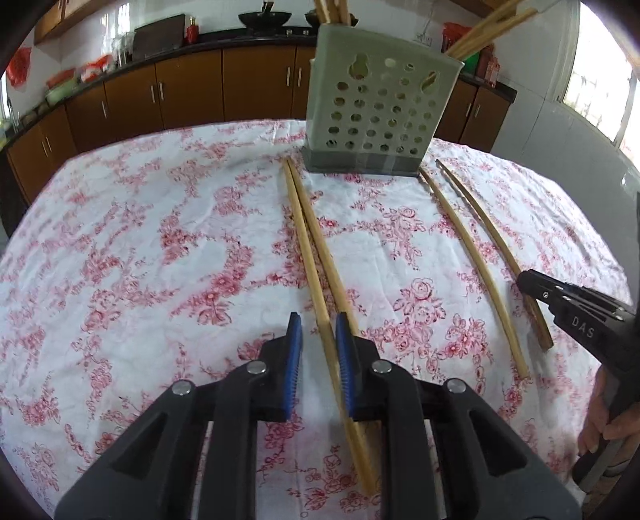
How far does the surface at x=265, y=404 lie from the point of view of this shot? A rough figure will do. 7cm
Of the surface at x=345, y=122 and the surface at x=220, y=267, which sits deeper in the scene? The surface at x=345, y=122
Does the camera see the surface at x=218, y=107 from a shorter distance than the surface at x=376, y=208? No
What depth does the camera see the surface at x=392, y=237 at? A rough figure will do. 18cm
From the camera, how far is the surface at x=344, y=150? A rough figure will do. 21cm
